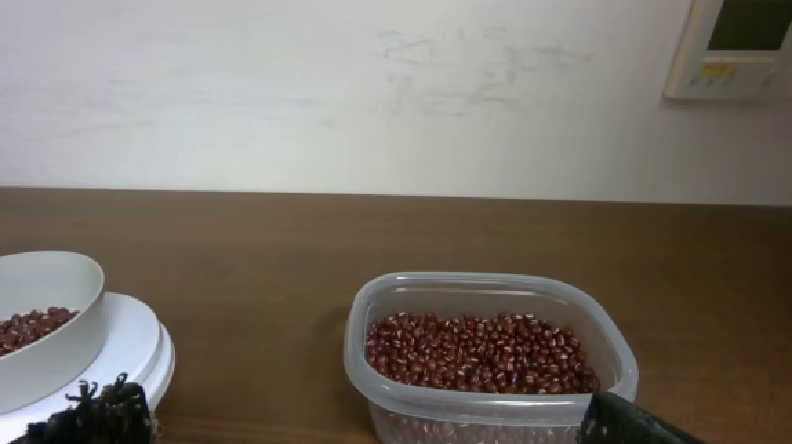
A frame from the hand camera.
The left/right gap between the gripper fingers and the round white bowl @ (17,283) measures 25.0 centimetres left.
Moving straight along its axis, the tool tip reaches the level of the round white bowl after 20.0 centimetres.
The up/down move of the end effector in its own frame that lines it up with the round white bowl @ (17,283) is 8.3 centimetres down.
